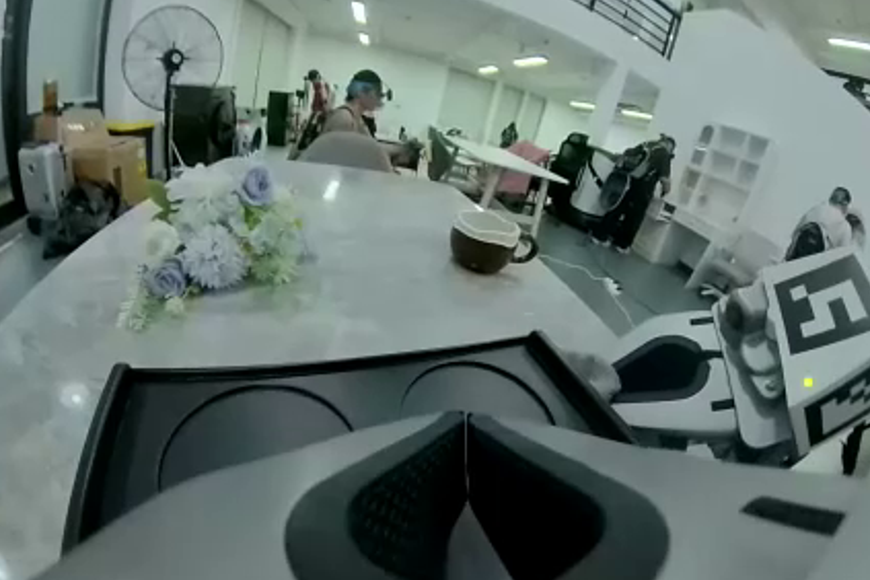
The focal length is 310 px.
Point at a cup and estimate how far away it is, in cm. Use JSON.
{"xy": [482, 239], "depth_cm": 41.5}
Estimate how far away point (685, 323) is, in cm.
18.7
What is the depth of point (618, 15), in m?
3.154
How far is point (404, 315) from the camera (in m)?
0.317
